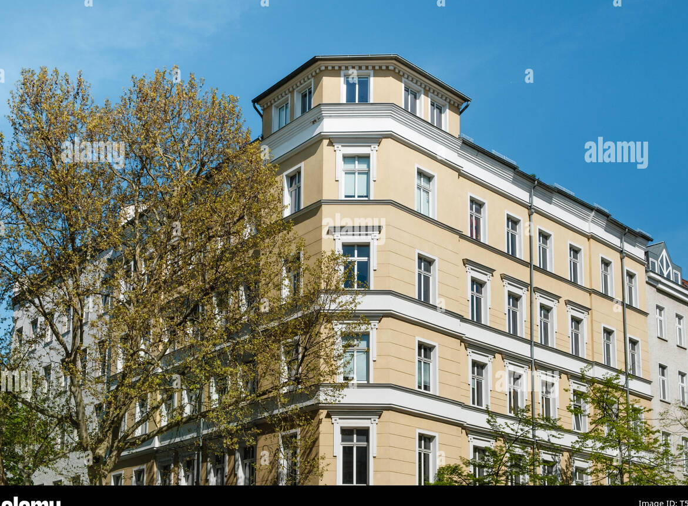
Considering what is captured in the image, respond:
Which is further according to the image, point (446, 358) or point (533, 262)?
point (533, 262)

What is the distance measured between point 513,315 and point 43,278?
72.6ft

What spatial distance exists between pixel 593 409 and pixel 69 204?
94.2 feet

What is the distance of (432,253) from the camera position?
37.1 metres

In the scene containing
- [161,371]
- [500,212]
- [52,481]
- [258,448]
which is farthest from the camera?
[52,481]

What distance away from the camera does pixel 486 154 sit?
137 feet

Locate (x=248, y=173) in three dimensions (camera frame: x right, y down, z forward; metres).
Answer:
(-3.56, -2.97, 32.43)

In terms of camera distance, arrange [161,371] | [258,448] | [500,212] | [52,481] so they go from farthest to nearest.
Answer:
[52,481] → [500,212] → [258,448] → [161,371]

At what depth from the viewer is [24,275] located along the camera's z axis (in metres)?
30.5

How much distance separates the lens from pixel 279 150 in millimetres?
39587

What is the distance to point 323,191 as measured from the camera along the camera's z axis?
1427 inches

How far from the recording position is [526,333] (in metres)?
41.9

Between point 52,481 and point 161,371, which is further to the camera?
point 52,481

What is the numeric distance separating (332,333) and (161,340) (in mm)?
6391

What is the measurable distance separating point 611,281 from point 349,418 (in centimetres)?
2200

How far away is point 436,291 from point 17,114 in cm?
1784

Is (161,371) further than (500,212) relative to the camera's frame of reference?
No

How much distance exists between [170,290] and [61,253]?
3.90 meters

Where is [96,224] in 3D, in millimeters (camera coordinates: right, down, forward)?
(-8583, -979, 30150)

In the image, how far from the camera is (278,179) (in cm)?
3808

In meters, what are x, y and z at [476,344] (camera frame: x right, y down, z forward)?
(5.88, 4.08, 38.45)

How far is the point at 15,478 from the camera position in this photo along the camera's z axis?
4925 centimetres

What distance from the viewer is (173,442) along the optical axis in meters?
41.2
